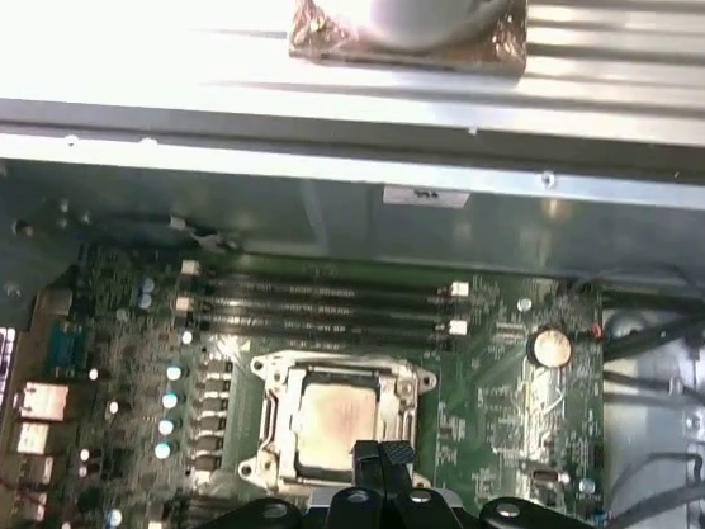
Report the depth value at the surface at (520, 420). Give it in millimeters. I'd say 274 mm.
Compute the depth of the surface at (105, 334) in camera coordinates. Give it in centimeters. It's 28.8 cm away.
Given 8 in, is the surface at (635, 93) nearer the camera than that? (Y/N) N
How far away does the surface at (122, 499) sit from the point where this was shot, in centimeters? It's 26.9 cm away.
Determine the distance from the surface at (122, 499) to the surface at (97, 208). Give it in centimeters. It comes to 15.9 cm.
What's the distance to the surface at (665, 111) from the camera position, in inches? About 13.2 in from the camera.
